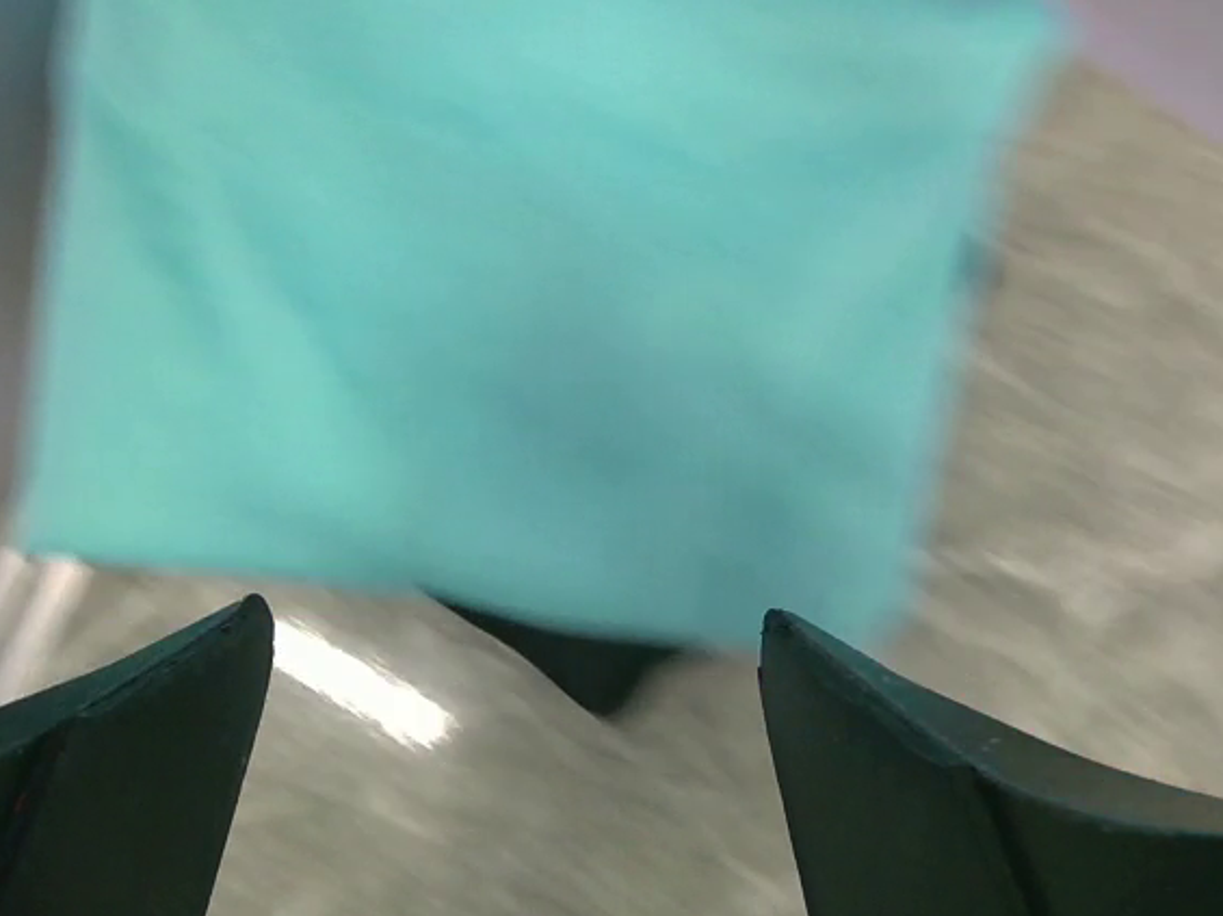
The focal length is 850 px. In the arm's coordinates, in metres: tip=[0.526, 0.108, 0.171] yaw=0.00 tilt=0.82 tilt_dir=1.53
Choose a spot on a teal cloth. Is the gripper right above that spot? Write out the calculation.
Teal cloth: pixel (537, 312)
Going straight down, the gripper lands at: (512, 575)
Error right in the image ≈ 0.005 m
Error up in the image ≈ 0.067 m
Image right, in the arm's axes = (cos(yaw), sin(yaw)) = (cos(0.00), sin(0.00)) = (1.000, 0.000)
Image up, in the arm's axes = (-sin(yaw), cos(yaw)) = (0.000, 1.000)
Move = error right * image right + error up * image up = 0.005 * (1.000, 0.000) + 0.067 * (0.000, 1.000) = (0.005, 0.067) m
New position = tip + move = (0.526, 0.108) + (0.005, 0.067) = (0.531, 0.175) m
Length of the move = sqrt(0.005^2 + 0.067^2) = 0.067 m
Lined up (within 0.02 m)? 0.067 >= 0.02, so no
